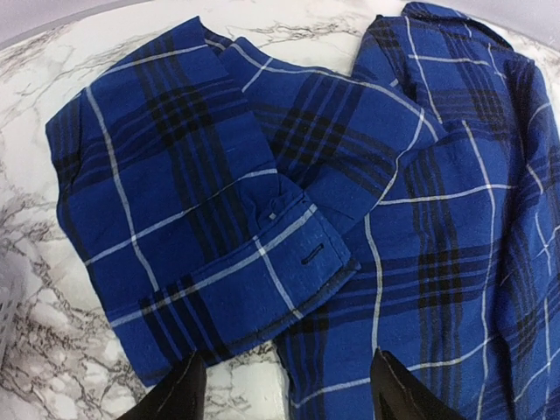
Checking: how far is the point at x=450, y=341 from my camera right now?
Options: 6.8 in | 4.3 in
6.8 in
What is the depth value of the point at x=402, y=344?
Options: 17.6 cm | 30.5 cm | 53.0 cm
17.6 cm
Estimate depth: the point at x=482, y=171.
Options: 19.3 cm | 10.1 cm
19.3 cm
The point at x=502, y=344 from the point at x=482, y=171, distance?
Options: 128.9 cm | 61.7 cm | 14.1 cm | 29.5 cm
14.1 cm
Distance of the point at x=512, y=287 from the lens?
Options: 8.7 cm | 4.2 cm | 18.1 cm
18.1 cm
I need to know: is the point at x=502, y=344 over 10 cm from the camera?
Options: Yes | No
Yes
